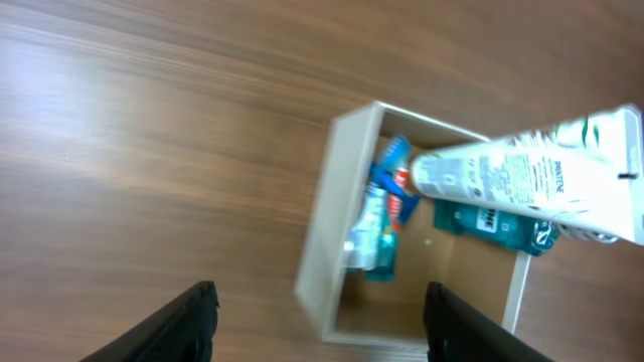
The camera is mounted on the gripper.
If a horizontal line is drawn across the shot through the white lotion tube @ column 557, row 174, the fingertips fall below it.
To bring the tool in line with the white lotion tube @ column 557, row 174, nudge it right.
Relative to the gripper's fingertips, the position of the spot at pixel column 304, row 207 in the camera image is higher.
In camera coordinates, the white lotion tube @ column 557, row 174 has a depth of 8.3 in.
